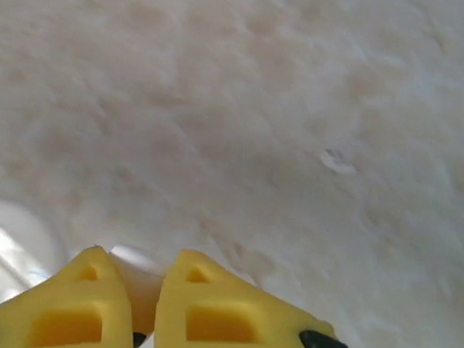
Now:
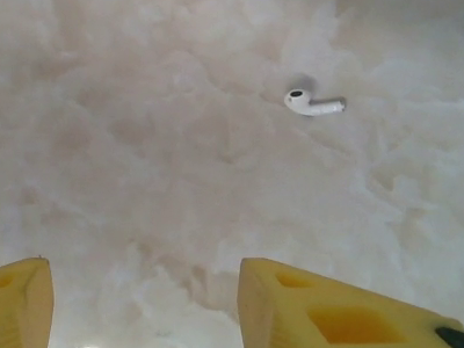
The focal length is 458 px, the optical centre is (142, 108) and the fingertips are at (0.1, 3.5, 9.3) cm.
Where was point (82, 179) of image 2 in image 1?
[168, 171]
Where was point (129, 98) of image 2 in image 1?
[215, 131]
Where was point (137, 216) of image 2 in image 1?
[202, 204]
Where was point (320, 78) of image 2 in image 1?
[344, 153]
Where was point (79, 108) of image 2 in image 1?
[178, 128]
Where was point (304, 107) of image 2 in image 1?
[332, 163]
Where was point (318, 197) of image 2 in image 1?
[330, 220]
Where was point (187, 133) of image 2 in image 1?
[250, 162]
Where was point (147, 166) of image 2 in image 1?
[217, 175]
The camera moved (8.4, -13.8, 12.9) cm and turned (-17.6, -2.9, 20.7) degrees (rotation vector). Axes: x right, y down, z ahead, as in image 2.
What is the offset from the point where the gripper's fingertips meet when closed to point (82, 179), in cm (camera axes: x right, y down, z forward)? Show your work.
In image 1: (168, 171)
Lens distortion: small
Corrected for the turn = (168, 171) rotated by (17.6, 2.9, -20.7) degrees = (187, 14)
Shift in y = 14 - 179 = -165 px
Pixels from centre = 14 - 108 = -94 px
Depth = (focal length * move down - pixels from centre * move ahead) / shift = (458 * (-13.8) - (-94) * 12.9) / (-165) = (-6320.4 - (-1212.6)) / (-165) = -5107.8 / (-165) = 31.0 cm
Right of the camera = (x - centre x) * depth / focal length = (82 - 142) * 31.0 / 458 = -4.1 cm
Down from the camera = (y - centre y) * depth / focal length = (179 - 108) * 31.0 / 458 = 4.8 cm
Offset = (right, down, depth) - fingertips = (-4.1, 4.8, 31.0) - (0.1, 3.5, 9.3) = (-4.2, 1.3, 21.7) cm
Between the fingers? no
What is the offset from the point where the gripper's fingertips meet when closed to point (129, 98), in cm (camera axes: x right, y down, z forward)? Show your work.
In image 1: (215, 131)
Lens distortion: small
Corrected for the turn = (215, 131) rotated by (17.6, 2.9, -20.7) degrees = (220, -43)
Shift in y = -43 - 98 = -141 px
Pixels from centre = -43 - 108 = -151 px
Depth = (focal length * move down - pixels from centre * move ahead) / shift = (458 * (-13.8) - (-151) * 12.9) / (-141) = (-6320.4 - (-1947.9)) / (-141) = -4372.5 / (-141) = 31.0 cm
Right of the camera = (x - centre x) * depth / focal length = (129 - 142) * 31.0 / 458 = -0.9 cm
Down from the camera = (y - centre y) * depth / focal length = (98 - 108) * 31.0 / 458 = -0.7 cm
Offset = (right, down, depth) - fingertips = (-0.9, -0.7, 31.0) - (0.1, 3.5, 9.3) = (-1.0, -4.2, 21.7) cm
Between the fingers? no
